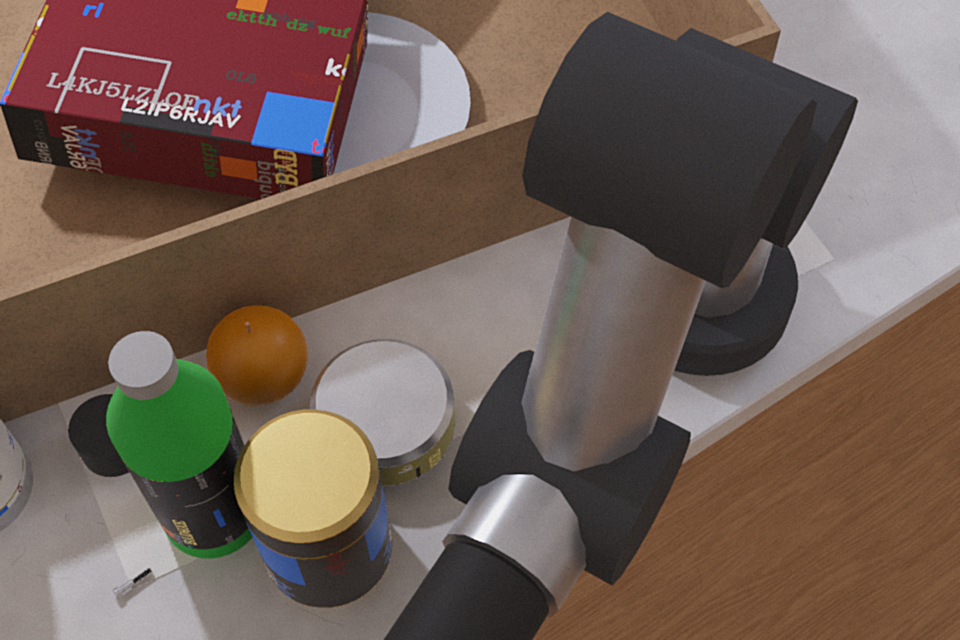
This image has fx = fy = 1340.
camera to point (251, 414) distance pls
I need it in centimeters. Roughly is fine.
82 centimetres
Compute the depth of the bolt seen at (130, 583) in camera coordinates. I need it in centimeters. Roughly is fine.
76 centimetres
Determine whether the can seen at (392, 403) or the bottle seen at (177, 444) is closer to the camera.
the bottle
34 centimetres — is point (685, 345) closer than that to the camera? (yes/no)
no
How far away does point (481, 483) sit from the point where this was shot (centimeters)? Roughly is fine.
66 centimetres
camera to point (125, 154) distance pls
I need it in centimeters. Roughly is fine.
85 centimetres
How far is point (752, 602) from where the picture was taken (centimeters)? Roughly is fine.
149 centimetres
